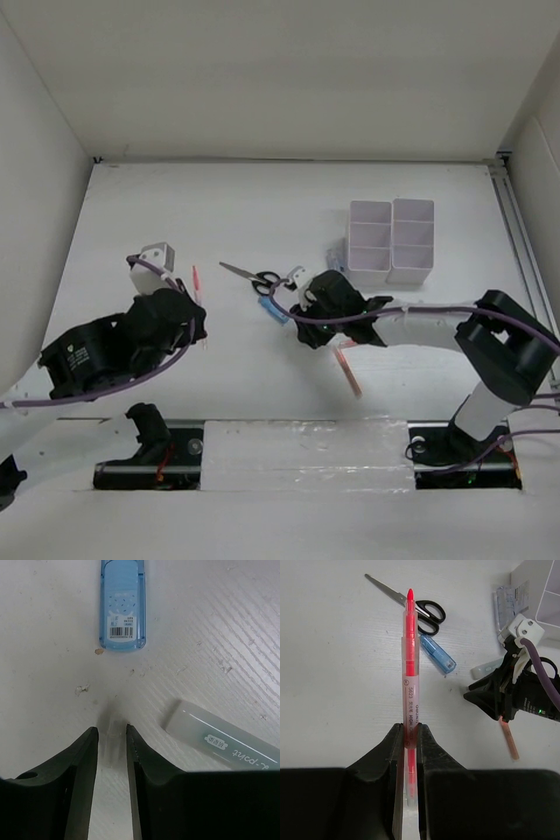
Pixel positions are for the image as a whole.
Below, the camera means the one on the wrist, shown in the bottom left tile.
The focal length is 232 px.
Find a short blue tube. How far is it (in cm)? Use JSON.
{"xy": [123, 603], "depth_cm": 12.6}
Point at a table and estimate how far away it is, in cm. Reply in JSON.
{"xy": [2, 647], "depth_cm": 15.7}
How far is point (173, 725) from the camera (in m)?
0.138
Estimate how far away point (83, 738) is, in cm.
11.9
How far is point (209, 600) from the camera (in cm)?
12.9
